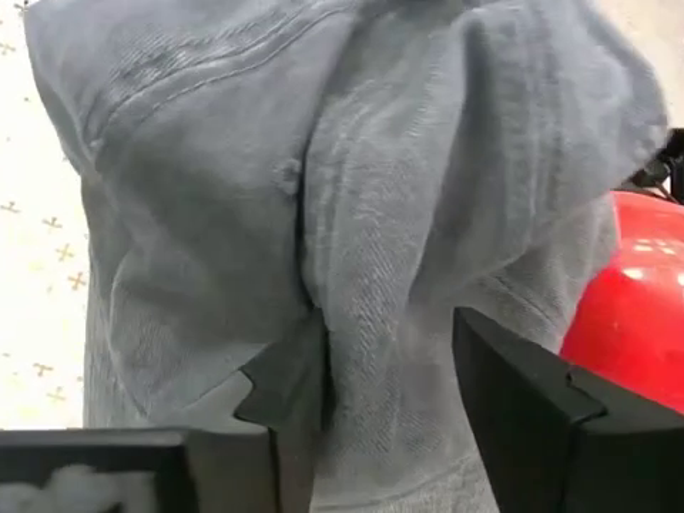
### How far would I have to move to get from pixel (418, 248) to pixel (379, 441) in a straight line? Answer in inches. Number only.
1.6

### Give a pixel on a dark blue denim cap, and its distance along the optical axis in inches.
not in this picture

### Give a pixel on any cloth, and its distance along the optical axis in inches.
(374, 285), 3.6 in

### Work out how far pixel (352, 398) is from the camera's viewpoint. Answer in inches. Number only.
3.7

